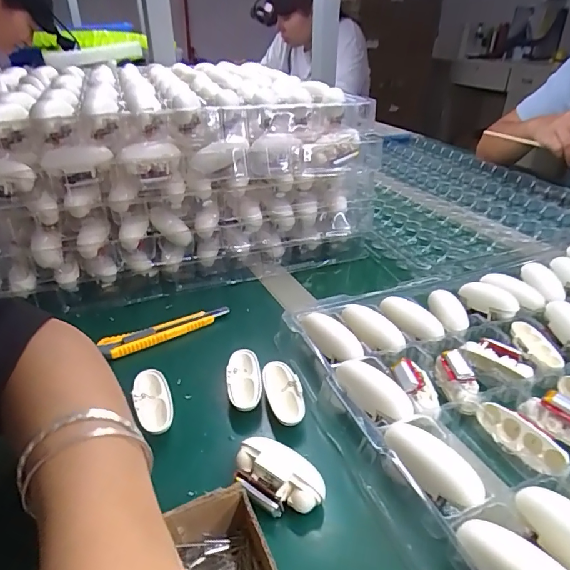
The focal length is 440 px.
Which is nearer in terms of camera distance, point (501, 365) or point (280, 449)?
point (280, 449)

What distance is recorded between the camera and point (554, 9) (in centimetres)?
204.8

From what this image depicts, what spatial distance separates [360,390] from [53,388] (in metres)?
0.21

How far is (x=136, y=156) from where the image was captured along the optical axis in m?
0.43

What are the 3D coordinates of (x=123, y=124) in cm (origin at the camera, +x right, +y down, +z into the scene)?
(-16.6, -16.5, 45.3)

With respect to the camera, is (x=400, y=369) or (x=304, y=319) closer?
(x=400, y=369)

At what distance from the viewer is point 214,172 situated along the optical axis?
0.48m

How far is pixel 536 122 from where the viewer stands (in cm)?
70.4

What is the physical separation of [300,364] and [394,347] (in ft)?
0.28

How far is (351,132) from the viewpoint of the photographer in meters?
0.51

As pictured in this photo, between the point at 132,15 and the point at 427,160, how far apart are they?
202.8 cm

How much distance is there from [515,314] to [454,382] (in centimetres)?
11.4

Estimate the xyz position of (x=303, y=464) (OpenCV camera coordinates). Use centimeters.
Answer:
(1.2, 11.8, 28.9)

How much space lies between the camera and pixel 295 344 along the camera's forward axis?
419 mm

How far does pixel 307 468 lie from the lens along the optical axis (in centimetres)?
28.6

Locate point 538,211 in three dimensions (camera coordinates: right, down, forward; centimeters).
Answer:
(39.7, -11.5, 69.1)

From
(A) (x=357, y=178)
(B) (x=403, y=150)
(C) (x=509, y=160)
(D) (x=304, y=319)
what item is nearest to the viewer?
(D) (x=304, y=319)

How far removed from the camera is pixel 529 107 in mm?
878

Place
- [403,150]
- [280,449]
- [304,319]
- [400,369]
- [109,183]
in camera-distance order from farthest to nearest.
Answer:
[403,150], [109,183], [304,319], [400,369], [280,449]

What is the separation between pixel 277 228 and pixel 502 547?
1.347 feet

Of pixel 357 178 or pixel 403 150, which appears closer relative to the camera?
pixel 357 178

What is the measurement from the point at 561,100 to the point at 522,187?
9.91 inches

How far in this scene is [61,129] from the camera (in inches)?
16.67
